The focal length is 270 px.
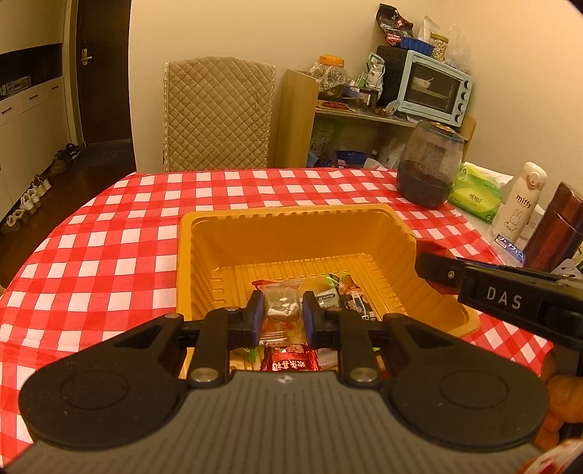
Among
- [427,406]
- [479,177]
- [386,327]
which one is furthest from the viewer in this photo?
[479,177]

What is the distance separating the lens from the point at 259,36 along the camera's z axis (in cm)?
99.6

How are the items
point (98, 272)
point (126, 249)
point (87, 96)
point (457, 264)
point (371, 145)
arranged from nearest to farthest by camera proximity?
1. point (457, 264)
2. point (98, 272)
3. point (126, 249)
4. point (371, 145)
5. point (87, 96)

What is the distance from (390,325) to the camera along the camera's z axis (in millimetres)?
87

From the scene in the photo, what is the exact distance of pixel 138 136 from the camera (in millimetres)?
1140

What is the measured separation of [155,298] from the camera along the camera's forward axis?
272 mm

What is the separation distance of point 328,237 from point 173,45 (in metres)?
1.14

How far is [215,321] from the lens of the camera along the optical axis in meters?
0.09

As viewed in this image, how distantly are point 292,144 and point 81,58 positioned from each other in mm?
2670

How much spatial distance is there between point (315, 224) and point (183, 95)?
84.9 centimetres

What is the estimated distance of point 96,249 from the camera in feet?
1.02

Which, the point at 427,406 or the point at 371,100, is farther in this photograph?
the point at 371,100

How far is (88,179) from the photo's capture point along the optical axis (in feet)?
6.19

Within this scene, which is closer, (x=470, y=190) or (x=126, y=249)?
(x=126, y=249)

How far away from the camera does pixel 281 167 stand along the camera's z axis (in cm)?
127.6

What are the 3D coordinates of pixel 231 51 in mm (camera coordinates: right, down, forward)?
(-235, -798, 1014)

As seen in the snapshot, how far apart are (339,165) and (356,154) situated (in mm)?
192

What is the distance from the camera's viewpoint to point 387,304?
307 mm

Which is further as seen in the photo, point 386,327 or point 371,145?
point 371,145

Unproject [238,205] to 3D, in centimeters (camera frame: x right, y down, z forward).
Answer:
(-7.4, -4.0, 43.7)

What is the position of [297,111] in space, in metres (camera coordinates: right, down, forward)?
(0.053, -0.481, 1.026)

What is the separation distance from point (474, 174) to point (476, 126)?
0.86m

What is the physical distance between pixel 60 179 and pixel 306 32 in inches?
92.29
